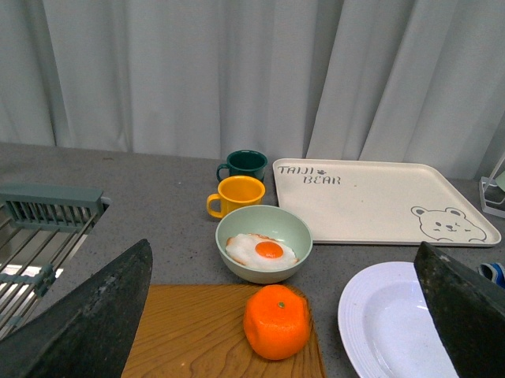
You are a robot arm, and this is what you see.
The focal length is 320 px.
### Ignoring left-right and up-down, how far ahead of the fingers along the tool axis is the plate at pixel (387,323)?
17.8 cm

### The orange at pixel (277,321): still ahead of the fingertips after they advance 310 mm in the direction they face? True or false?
false

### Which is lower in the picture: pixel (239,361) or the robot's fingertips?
pixel (239,361)

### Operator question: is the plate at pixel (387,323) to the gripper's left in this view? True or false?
false

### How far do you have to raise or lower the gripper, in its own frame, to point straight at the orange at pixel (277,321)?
20.2 cm down

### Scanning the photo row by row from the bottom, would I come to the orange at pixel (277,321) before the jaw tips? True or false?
true

